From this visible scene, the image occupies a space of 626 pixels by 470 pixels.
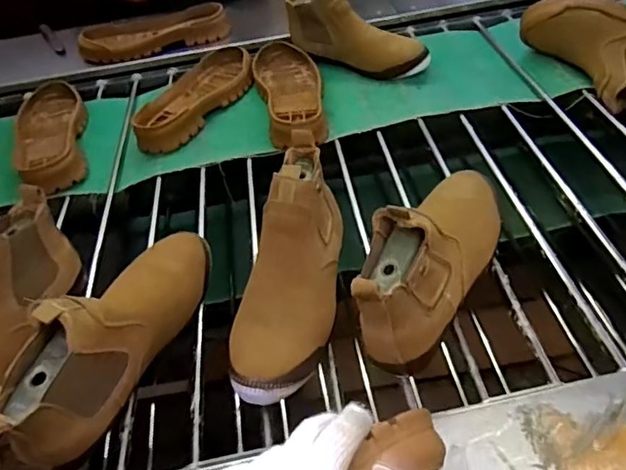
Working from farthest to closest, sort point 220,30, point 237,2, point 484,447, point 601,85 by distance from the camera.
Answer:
point 237,2 → point 220,30 → point 601,85 → point 484,447

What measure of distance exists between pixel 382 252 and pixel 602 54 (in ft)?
1.884

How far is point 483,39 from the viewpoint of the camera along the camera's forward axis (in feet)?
3.270

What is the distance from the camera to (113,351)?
0.518 metres

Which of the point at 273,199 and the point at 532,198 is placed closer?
the point at 273,199

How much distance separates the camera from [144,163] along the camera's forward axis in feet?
2.884

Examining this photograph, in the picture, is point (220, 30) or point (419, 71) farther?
point (220, 30)

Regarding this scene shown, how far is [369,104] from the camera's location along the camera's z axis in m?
0.898

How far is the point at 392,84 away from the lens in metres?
0.929

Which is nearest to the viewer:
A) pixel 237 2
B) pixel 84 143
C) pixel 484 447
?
pixel 484 447

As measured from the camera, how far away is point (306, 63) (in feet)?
3.321

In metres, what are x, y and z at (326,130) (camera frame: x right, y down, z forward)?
(0.022, -0.167, 0.856)

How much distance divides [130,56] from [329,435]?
3.058 feet

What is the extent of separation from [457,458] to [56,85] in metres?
0.948

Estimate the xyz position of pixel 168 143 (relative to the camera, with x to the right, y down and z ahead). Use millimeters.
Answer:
(-232, -148, 869)

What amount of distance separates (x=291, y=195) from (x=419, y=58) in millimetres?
492

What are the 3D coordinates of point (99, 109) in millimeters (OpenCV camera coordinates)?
(-397, -235, 1009)

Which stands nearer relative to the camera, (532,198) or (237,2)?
(532,198)

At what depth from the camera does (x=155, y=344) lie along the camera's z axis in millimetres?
572

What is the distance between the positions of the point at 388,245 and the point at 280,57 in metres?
0.607

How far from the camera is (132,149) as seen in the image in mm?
908

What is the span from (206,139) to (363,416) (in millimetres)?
631

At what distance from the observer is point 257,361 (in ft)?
1.724
